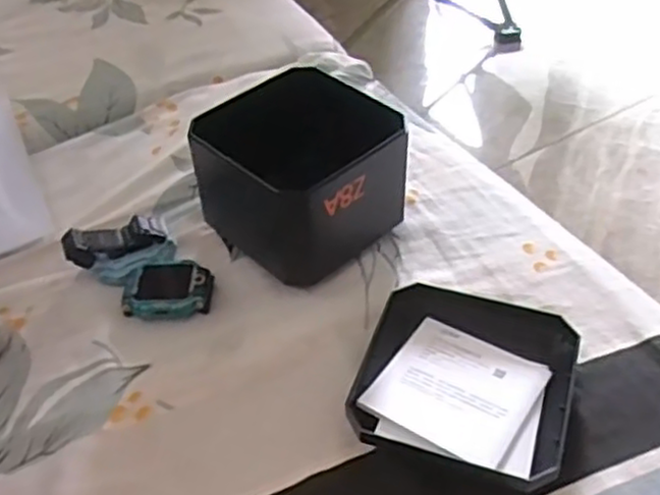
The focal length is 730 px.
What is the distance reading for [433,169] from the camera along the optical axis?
547 mm

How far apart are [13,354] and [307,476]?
0.196m

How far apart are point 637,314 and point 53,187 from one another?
1.336ft

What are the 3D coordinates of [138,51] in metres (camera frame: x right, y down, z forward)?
(-0.184, -0.188, 0.698)

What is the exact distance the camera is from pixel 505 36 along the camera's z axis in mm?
1446

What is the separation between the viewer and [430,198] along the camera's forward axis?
516mm

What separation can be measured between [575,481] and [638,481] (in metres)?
0.029

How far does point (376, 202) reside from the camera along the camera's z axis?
0.454 meters

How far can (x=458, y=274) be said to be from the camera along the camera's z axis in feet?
1.519

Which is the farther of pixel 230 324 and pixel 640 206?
pixel 640 206

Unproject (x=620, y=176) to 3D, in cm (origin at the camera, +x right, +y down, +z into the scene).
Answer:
(45.6, -11.1, 116.6)

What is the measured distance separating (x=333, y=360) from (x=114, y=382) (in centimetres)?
12.5

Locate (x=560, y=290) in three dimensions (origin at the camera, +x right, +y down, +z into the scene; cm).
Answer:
(14.1, 2.6, 45.3)

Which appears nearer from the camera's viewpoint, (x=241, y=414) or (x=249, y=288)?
(x=241, y=414)

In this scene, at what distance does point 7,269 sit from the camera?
0.482 metres

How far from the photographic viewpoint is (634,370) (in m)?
0.408

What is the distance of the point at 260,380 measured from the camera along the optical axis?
41.4 centimetres

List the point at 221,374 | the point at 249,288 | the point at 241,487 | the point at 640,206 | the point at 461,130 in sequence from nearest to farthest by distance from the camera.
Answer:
1. the point at 241,487
2. the point at 221,374
3. the point at 249,288
4. the point at 640,206
5. the point at 461,130

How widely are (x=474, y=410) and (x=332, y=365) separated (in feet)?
0.269

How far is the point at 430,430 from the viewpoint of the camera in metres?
0.369

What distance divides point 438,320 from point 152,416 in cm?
17.2

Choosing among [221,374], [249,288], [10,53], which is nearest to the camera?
[221,374]
